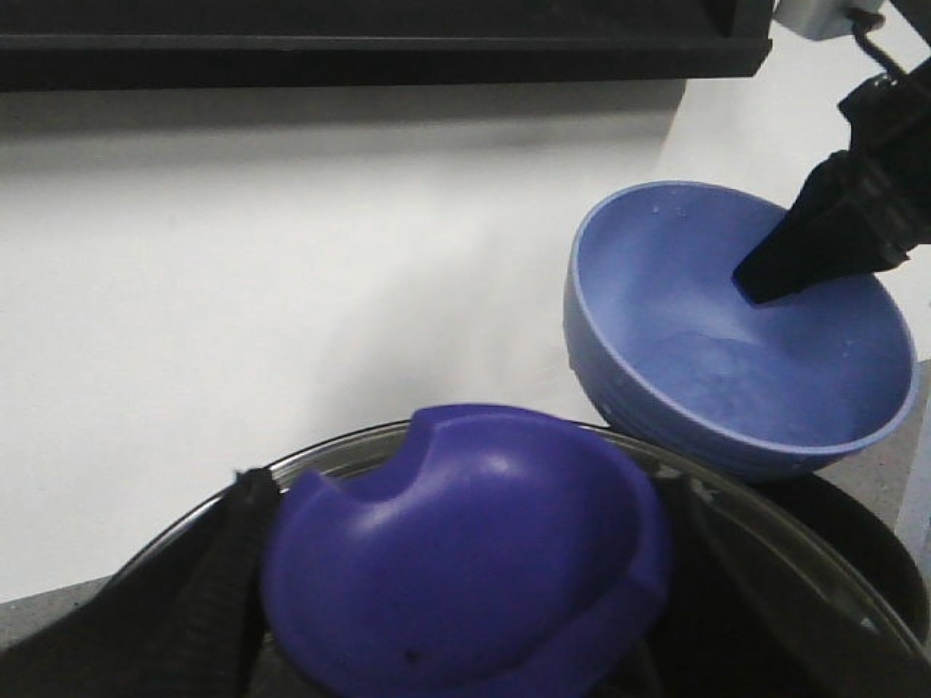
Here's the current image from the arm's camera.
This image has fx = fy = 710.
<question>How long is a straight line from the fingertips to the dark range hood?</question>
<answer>~29.4 centimetres</answer>
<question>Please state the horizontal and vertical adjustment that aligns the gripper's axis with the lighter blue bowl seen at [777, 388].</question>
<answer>right: 13.9 centimetres, then down: 6.7 centimetres</answer>
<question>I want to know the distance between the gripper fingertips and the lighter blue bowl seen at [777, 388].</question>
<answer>~24.1 centimetres</answer>
